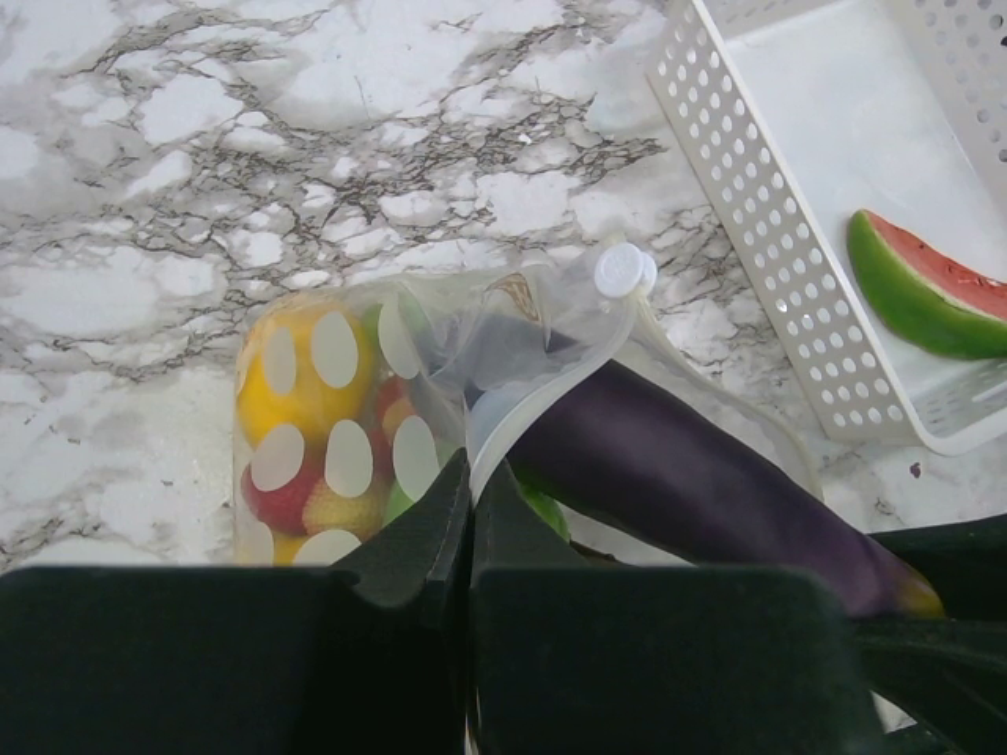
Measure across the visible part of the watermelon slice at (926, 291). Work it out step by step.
Real size ≈ 5.8 cm
Edge pixels: (902, 336), (945, 257)
Size in pixels = √((945 - 902)² + (336 - 257)²) = 90 px
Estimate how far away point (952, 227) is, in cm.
40.8
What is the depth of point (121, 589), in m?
0.033
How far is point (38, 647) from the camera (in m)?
0.031
